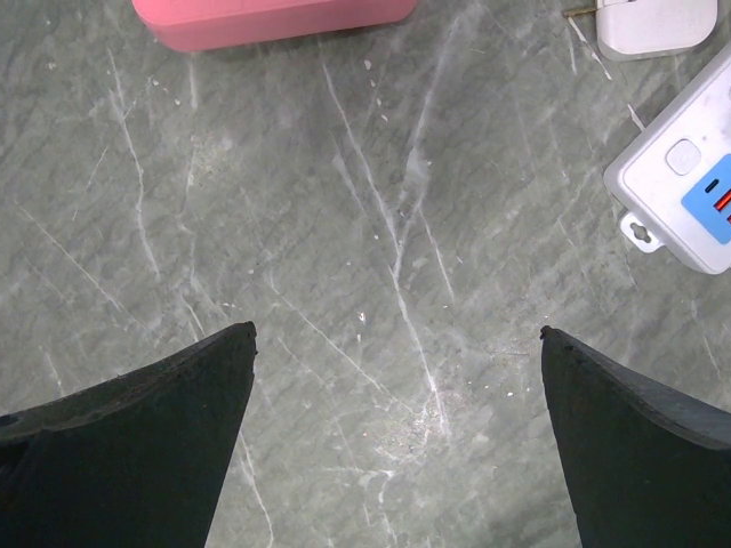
- distance gripper fingertips→the pink adapter at 194,25?
1: 27.3 centimetres
2: 18.6 centimetres
3: 40.3 centimetres
- 2: 18.6 centimetres
- Robot, how far forward along the gripper's axis is the white adapter at 648,27 from your fingertips?
1: 28.3 centimetres
2: 10.7 centimetres
3: 46.0 centimetres
4: 17.4 centimetres
- 4: 17.4 centimetres
- fingertips to the white power strip at 698,187 under 10 centimetres?
1: Yes
2: No
- 2: No
- Does aligning the hand with the white adapter at 648,27 involve moving right?
1: Yes
2: No
- 1: Yes
